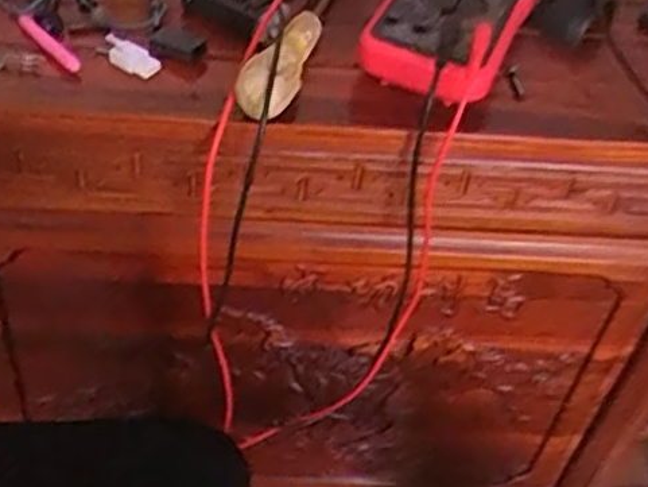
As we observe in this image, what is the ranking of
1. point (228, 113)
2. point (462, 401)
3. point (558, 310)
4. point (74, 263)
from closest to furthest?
point (228, 113) → point (74, 263) → point (558, 310) → point (462, 401)

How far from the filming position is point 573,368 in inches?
33.07

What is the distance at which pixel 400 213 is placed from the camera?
602mm

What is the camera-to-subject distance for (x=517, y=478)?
3.172 feet

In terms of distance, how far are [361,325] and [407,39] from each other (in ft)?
0.972

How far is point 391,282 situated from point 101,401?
1.057 ft

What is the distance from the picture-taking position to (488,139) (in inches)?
21.65

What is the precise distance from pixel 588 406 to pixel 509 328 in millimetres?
153

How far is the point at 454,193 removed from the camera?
0.598 m

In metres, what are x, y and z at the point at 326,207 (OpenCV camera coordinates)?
(0.002, -0.024, 0.600)

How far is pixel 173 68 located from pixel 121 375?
36.2cm

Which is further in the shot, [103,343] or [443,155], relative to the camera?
[103,343]

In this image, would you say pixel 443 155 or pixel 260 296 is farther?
pixel 260 296

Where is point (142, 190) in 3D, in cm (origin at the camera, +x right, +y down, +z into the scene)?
(-11.7, -3.4, 57.3)

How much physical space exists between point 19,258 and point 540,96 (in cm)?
40.4

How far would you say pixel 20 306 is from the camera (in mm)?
729

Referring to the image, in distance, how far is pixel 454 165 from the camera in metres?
0.573

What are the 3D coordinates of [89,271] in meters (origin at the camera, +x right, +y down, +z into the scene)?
(-0.184, 0.022, 0.697)

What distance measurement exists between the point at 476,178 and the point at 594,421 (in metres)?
0.446

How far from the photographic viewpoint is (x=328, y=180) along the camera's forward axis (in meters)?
0.579

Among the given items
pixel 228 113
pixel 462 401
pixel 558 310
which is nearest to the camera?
pixel 228 113

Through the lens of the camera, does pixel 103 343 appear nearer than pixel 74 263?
No

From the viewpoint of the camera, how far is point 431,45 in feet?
1.804
